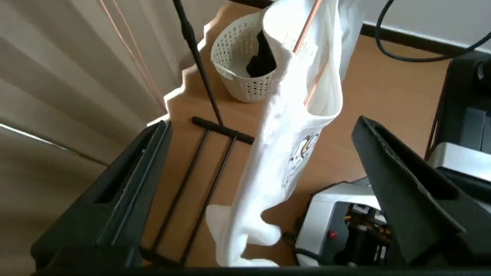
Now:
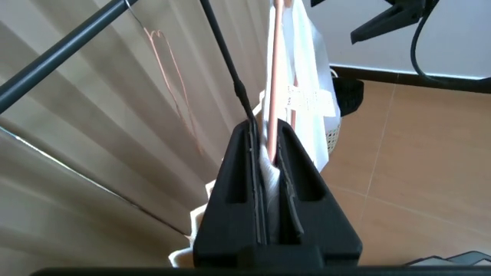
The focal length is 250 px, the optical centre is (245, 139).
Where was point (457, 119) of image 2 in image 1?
[380, 64]
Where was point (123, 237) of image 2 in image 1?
[64, 183]
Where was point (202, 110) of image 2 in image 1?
[140, 42]
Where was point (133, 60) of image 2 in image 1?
out of view
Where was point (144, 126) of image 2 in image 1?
[72, 63]
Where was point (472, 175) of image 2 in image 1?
[383, 114]
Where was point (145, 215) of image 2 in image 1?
[85, 160]
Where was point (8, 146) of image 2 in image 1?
out of view
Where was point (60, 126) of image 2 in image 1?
out of view
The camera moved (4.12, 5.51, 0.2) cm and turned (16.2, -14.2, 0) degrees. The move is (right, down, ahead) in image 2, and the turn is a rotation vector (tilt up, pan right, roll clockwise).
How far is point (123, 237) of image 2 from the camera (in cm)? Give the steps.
Match in image 1: (64, 183)
Lens distortion: small
Without the rotation = (64, 183) rotated by (-16.2, 14.2, 0) degrees = (135, 250)
Disparity in y = 250 − 237 = 13 px
Pixels from centre = 250 − 139 = 111 px
Depth = (focal length × move down − pixels from centre × move ahead) ÷ disparity = (250 × 5.51 − 111 × 0.2) ÷ 13 = (1377.5 − 22.2) ÷ 13 = 1355.3 ÷ 13 = 104.3 cm
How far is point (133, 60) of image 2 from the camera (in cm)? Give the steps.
Match in image 1: out of view, so can't triangulate
Depth by eye ≈ 87.9 cm
